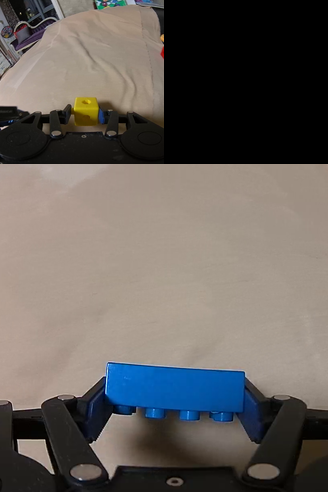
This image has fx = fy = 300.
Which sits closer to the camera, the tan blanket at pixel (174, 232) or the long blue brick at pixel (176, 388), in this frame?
long blue brick
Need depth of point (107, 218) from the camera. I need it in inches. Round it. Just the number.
9
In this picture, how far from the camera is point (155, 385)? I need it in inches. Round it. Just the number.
5
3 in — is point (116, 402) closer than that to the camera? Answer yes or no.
No
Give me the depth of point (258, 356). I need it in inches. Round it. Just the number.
8
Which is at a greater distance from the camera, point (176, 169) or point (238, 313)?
point (176, 169)
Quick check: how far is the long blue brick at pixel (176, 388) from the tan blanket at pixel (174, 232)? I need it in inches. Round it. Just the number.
6
